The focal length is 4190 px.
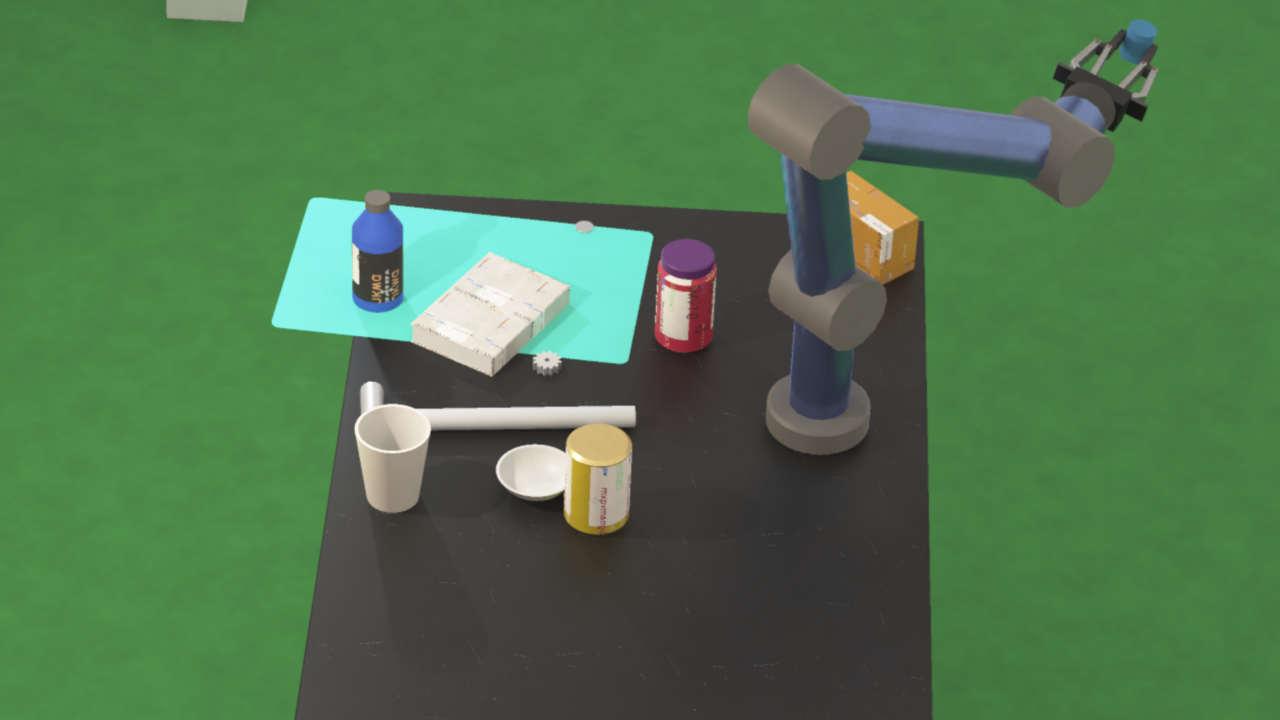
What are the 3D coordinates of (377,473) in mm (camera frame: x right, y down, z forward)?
(-297, 128, 4735)

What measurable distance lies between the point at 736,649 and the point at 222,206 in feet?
6.79

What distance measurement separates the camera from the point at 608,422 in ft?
16.05

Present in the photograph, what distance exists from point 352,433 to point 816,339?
555 mm

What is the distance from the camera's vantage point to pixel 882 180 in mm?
6581

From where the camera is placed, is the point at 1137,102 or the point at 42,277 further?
the point at 42,277

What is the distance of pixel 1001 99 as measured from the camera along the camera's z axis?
266.30 inches

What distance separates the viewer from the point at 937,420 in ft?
20.10

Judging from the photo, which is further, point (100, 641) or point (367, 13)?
point (367, 13)

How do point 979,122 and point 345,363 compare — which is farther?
point 345,363

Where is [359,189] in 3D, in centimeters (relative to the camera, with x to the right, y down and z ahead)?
(-43.6, -26.5, 651.3)

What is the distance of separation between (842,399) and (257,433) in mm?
1415

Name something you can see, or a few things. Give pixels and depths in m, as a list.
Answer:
- bottle (377,256): 5.006 m
- bowl (533,472): 4.835 m

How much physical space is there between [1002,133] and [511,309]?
0.68 meters

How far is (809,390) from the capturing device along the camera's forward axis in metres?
4.86

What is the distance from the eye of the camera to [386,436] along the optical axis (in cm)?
478.8

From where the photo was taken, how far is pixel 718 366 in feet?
16.42

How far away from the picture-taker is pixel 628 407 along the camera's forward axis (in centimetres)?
489.9
